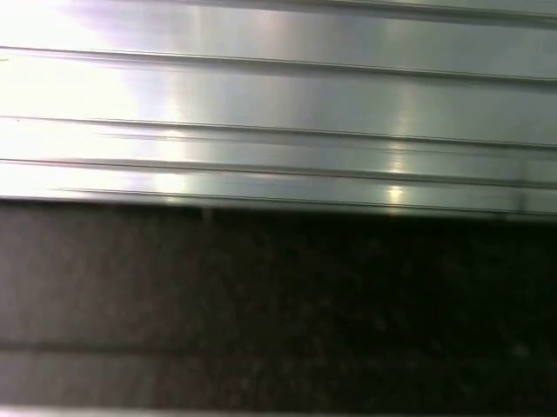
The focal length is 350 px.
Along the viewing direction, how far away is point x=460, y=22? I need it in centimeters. 19.7 centimeters from the camera.
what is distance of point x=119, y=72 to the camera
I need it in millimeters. Maybe 196 millimeters.
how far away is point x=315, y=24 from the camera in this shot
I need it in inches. Depth: 7.7 inches.
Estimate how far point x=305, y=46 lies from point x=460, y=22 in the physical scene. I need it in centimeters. My estimate is 9.1 centimeters.
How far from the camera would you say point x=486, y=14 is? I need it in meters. Estimated at 0.197 meters.
